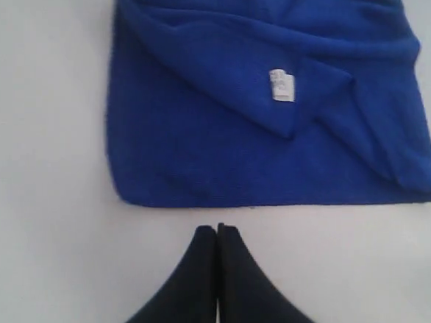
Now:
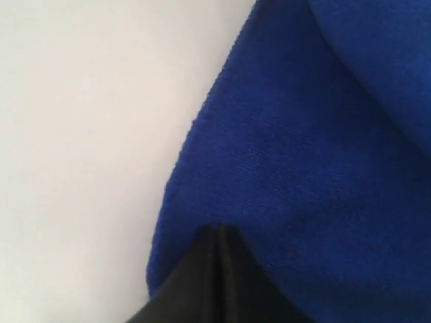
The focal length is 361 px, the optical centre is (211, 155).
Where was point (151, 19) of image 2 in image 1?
out of view
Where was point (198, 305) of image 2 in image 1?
on the gripper
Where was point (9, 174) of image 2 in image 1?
out of view
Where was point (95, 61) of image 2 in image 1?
out of view
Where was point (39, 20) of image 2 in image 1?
out of view
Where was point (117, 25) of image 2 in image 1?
out of view
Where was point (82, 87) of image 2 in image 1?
out of view
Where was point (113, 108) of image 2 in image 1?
out of view
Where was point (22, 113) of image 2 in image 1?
out of view
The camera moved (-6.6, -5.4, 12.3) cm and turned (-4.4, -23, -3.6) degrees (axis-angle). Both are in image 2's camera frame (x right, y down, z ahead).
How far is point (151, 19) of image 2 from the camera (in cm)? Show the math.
Same point in image 1: out of view, so can't triangulate
Depth ≈ 15.7 cm
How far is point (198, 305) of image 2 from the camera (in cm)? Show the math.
Same point in image 1: it moves with the camera, so can't triangulate
Depth ≈ 7.3 cm
